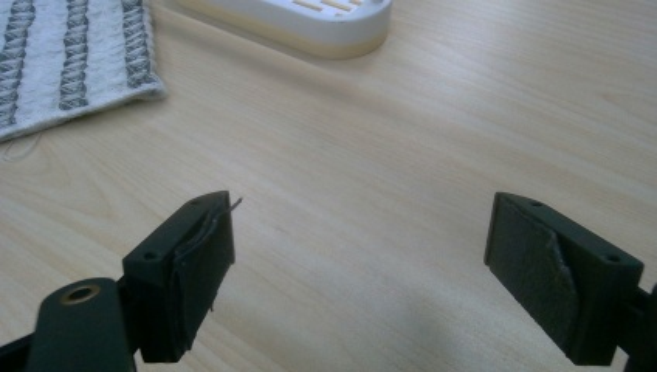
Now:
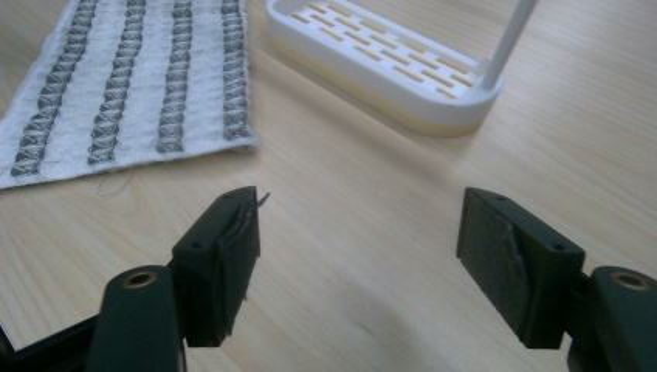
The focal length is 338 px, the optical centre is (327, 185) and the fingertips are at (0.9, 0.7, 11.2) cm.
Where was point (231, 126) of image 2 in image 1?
[135, 75]
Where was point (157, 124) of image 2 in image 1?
[58, 86]
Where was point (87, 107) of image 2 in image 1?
out of view
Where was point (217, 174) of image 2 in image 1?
[129, 123]
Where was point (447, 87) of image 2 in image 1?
[345, 11]
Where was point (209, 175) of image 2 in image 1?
[121, 126]
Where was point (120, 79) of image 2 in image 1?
[14, 50]
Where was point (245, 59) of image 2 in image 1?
[146, 15]
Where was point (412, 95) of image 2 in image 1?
[303, 17]
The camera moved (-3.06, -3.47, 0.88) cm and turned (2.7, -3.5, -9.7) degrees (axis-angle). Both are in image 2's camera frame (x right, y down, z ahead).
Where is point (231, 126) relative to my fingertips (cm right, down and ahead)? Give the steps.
Match in image 1: (135, 75)
Lens distortion: small
With the camera's turn undone = (135, 75) rotated by (-2.7, 3.5, 9.7) degrees = (183, 68)
Parallax in y = 68 - 126 = -58 px
Pixels from centre = 68 - 185 = -117 px
Depth = (focal length · move down - pixels from centre · move ahead) / parallax = (338 · (-3.47) - (-117) · 0.88) / (-58) = (-1172.86 - (-102.96)) / (-58) = -1069.9 / (-58) = 18.4 cm
Right of the camera = (x - centre x) · depth / focal length = (231 - 327) · 18.4 / 338 = -5.2 cm
Down from the camera = (y - centre y) · depth / focal length = (126 - 185) · 18.4 / 338 = -3.2 cm
Offset = (right, down, depth) - fingertips = (-5.2, -3.2, 18.4) - (0.9, 0.7, 11.2) = (-6.1, -3.9, 7.2) cm
Between the fingers? no
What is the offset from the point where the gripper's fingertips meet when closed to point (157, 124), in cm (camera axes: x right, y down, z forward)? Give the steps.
Match in image 1: (58, 86)
Lens distortion: small
With the camera's turn undone = (58, 86) rotated by (-2.7, 3.5, 9.7) degrees = (111, 67)
Parallax in y = 67 - 124 = -57 px
Pixels from centre = 67 - 185 = -118 px
Depth = (focal length · move down - pixels from centre · move ahead) / parallax = (338 · (-3.47) - (-118) · 0.88) / (-57) = (-1172.86 - (-103.84)) / (-57) = -1069.02 / (-57) = 18.8 cm
Right of the camera = (x - centre x) · depth / focal length = (157 - 327) · 18.8 / 338 = -9.5 cm
Down from the camera = (y - centre y) · depth / focal length = (124 - 185) · 18.8 / 338 = -3.4 cm
Offset = (right, down, depth) - fingertips = (-9.5, -3.4, 18.8) - (0.9, 0.7, 11.2) = (-10.4, -4.1, 7.6) cm
Between the fingers? no
